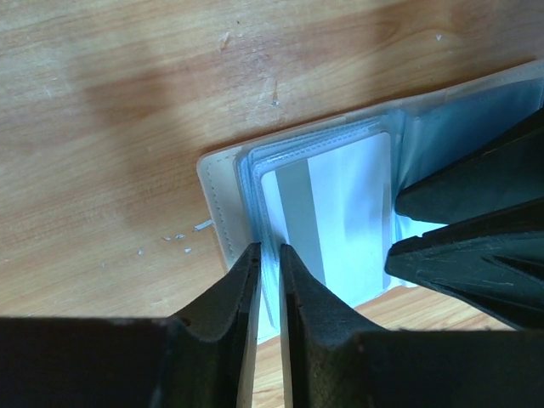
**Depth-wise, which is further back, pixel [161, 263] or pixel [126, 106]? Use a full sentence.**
Of pixel [161, 263] and pixel [126, 106], the camera is farther from pixel [161, 263].

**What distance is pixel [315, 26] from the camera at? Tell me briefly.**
Pixel [315, 26] sits 12.3 cm from the camera.

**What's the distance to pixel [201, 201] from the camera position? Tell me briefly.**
The depth at pixel [201, 201] is 14.0 cm.

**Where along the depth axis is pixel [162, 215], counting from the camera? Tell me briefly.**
Along the camera's viewing axis, pixel [162, 215] is 13.8 cm out.

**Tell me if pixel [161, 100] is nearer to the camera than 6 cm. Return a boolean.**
False

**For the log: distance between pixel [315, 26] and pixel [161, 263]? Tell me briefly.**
From pixel [315, 26] to pixel [161, 263] it is 10.6 cm.

